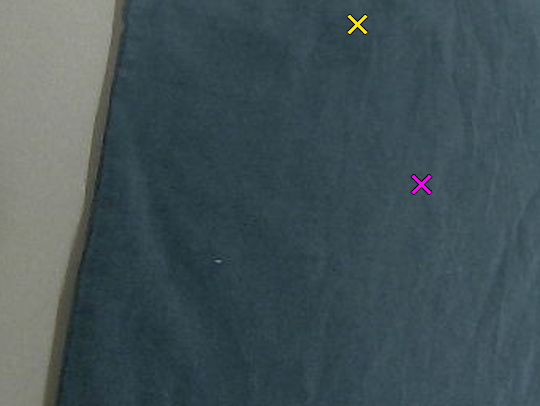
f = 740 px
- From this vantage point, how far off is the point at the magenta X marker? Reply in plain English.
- The camera sees the point at the magenta X marker at a depth of 316 millimetres.
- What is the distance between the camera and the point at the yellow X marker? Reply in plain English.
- The distance between the lens and the point at the yellow X marker is 302 millimetres.
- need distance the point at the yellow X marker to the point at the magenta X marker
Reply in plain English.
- The straight-line distance between the point at the yellow X marker and the point at the magenta X marker is 74 millimetres.
